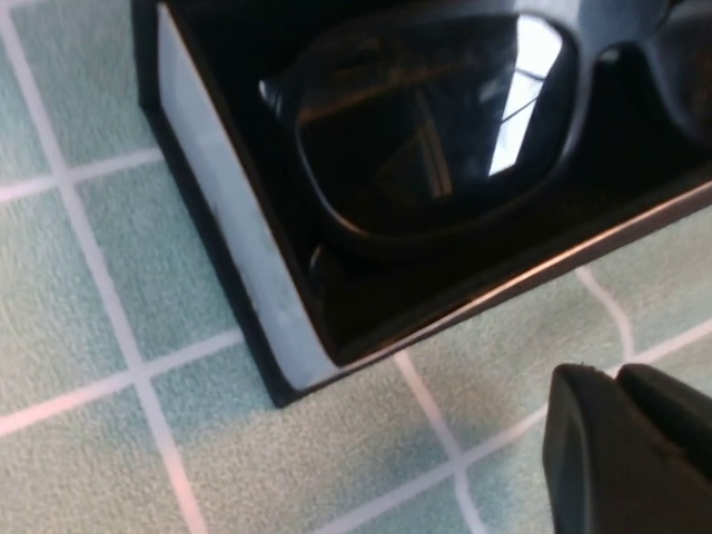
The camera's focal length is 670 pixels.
[request] Work out how far the surface at x=500, y=470 is from the camera's viewpoint. Answer in inches.
[reply] 5.2
[request] Tell me: the surface at x=99, y=287 or the surface at x=582, y=330, which is nearer the camera?
[reply] surface at x=99, y=287
[request] What distance is the surface at x=106, y=203 from the camera at, in inches?
[reply] 5.1
[request] So how far away from us is the surface at x=455, y=146 in this picture, in inches?
[reply] 4.5
[request] What depth does the camera see the surface at x=402, y=423 at, in inches?
[reply] 5.2
[request] Length of the straight line joining the surface at x=455, y=146 and the surface at x=500, y=470, in inches?
[reply] 2.5
